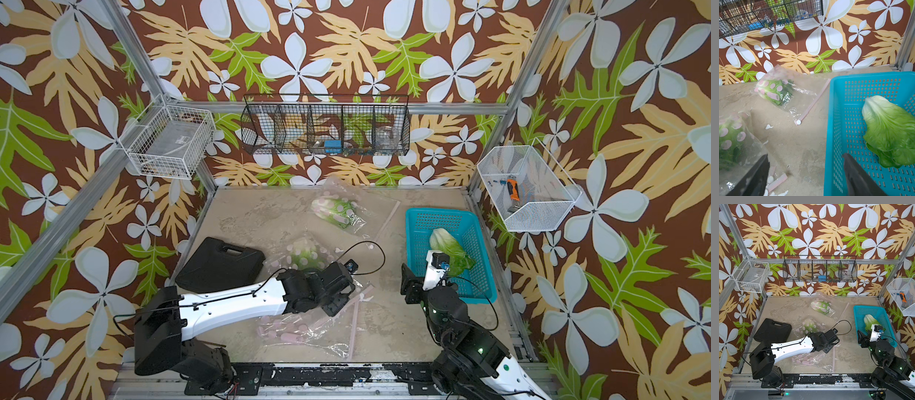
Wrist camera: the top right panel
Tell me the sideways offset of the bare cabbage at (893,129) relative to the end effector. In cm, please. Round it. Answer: Right 19 cm.
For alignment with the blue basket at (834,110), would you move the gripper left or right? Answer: Right.
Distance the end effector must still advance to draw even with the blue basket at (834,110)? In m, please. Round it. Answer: About 0.20 m.
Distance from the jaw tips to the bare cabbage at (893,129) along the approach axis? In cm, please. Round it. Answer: About 13 cm.
